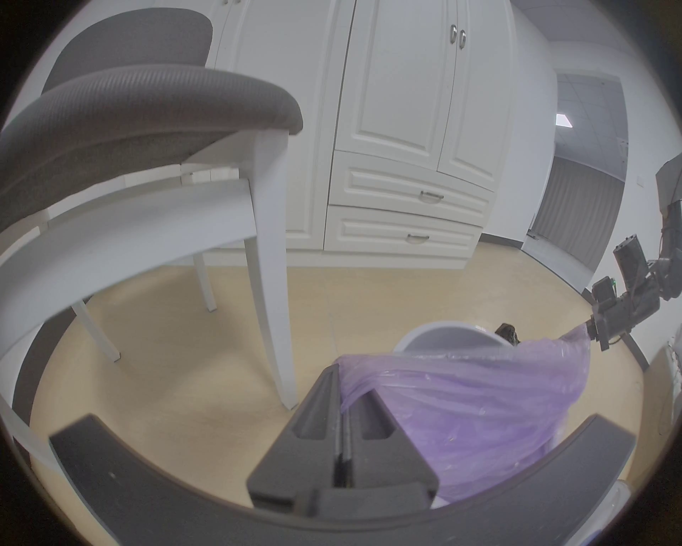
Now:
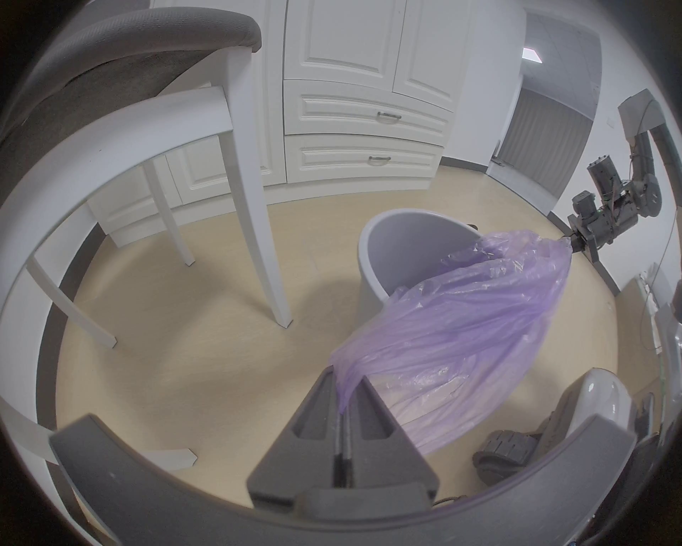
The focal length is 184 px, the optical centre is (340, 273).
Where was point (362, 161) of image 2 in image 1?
[400, 238]
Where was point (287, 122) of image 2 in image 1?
[332, 192]
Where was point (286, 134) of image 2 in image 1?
[329, 204]
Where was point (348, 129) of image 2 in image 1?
[391, 205]
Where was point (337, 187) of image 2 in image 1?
[373, 260]
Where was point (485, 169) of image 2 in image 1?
[520, 244]
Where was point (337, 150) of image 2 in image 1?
[378, 225]
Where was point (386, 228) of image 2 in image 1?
[417, 345]
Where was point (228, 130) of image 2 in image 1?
[249, 236]
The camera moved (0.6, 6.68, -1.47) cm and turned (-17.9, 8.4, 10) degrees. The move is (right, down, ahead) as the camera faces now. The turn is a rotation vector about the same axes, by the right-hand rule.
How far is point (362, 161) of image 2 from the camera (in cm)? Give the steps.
Same point in image 1: (400, 238)
Lens distortion: too large to triangulate
Depth by eye ≈ 69.7 cm
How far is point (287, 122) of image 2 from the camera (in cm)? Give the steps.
Same point in image 1: (332, 192)
Lens distortion: too large to triangulate
Depth by eye ≈ 48.1 cm
